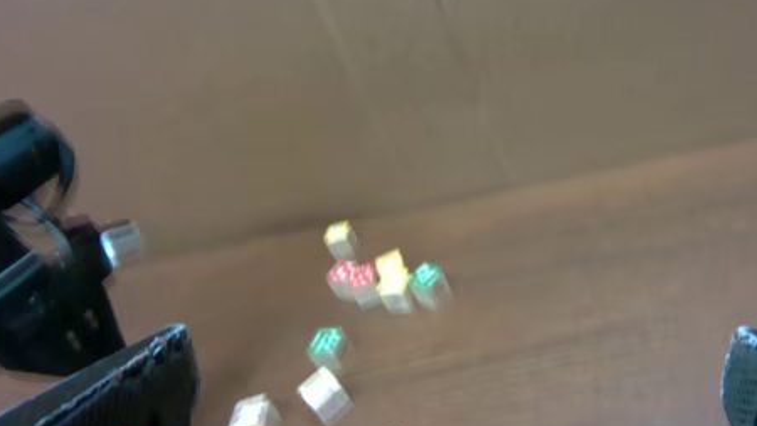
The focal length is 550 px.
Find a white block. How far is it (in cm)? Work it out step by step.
Location: (322, 393)
Opposite edges: (311, 378), (342, 415)
Size in the image = sqrt((342 - 311)**2 + (415 - 378)**2) = 48 px
Physical size ~ 4.4 cm
Depth = focal length * physical size / size in the image = 550 * 4.4 / 48 = 50.4 cm
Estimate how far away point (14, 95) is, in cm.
81.1
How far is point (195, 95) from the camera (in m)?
0.745
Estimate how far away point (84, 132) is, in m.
0.825
